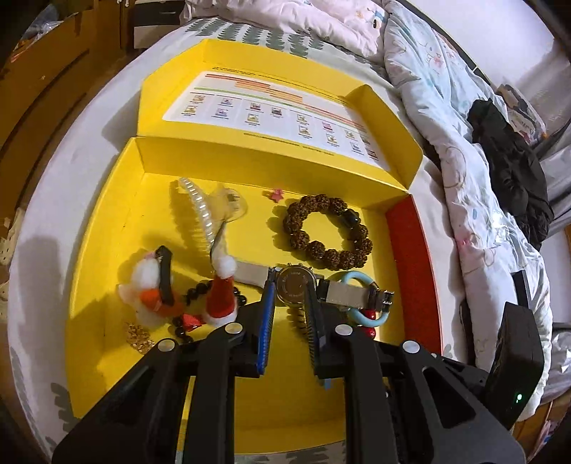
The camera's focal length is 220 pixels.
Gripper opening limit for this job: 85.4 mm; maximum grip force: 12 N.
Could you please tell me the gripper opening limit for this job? 85.4 mm
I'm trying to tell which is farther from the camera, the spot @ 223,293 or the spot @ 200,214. The more distant is the spot @ 200,214.
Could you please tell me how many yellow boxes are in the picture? There is one yellow box.
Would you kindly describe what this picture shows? A black gripper reaches over an open yellow box holding a brown beaded bracelet, a wristwatch and other small accessories, with rumpled fabric nearby.
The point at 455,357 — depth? Maybe 25.2 cm.
